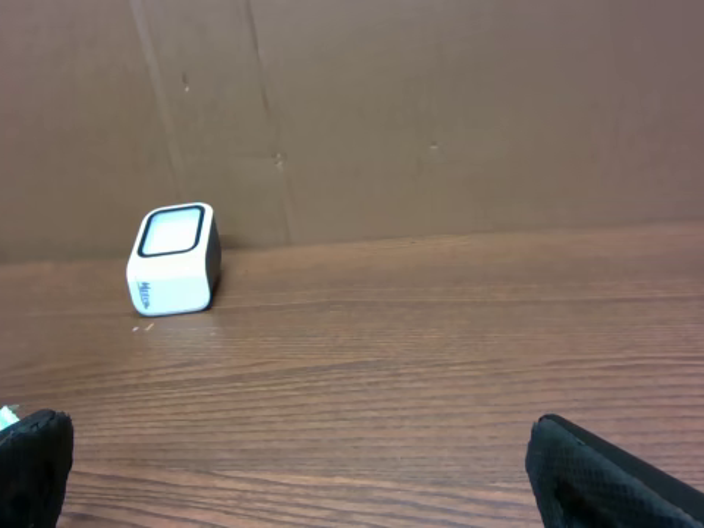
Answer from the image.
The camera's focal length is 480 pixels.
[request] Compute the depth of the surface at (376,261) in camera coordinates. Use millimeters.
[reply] The camera is 581 mm from the surface at (376,261).
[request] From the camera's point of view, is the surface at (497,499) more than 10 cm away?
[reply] Yes
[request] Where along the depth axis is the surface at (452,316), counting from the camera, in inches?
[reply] I'd estimate 18.1 in.
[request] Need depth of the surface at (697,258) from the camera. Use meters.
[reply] That's 0.509 m.
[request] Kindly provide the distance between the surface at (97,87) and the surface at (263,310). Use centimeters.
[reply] 37.8 cm
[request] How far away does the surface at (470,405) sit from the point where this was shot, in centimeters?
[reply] Roughly 35.4 cm.
